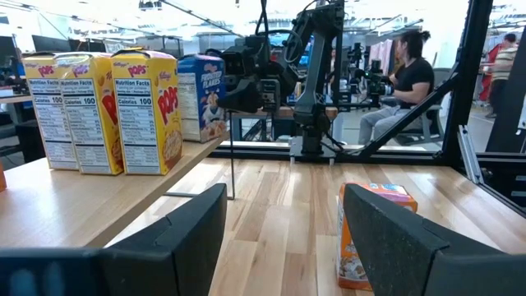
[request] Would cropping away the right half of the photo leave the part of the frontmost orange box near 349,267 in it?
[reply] No.
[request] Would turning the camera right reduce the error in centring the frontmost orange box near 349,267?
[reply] Yes.
